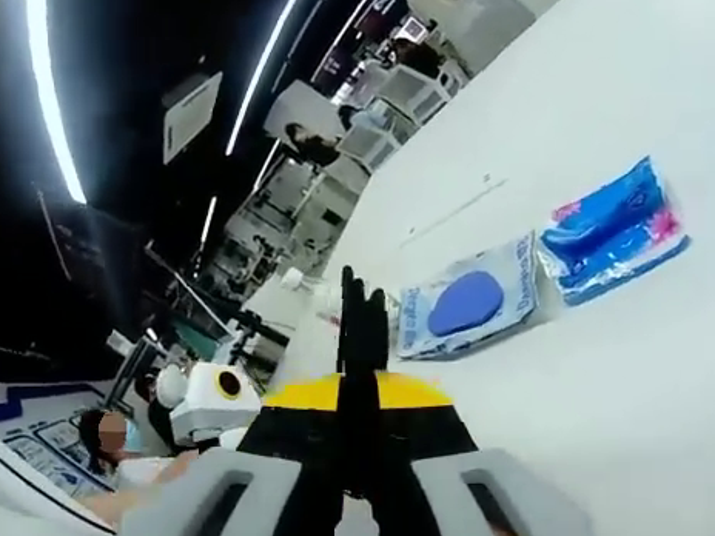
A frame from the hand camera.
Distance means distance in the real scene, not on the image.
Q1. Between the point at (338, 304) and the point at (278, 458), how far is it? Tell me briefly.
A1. It's about 0.4 metres.

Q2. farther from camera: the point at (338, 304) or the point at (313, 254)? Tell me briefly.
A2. The point at (313, 254) is deeper.

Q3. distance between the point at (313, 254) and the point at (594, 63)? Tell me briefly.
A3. About 5.1 metres, straight-line.

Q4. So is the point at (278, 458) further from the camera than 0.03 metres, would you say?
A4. yes

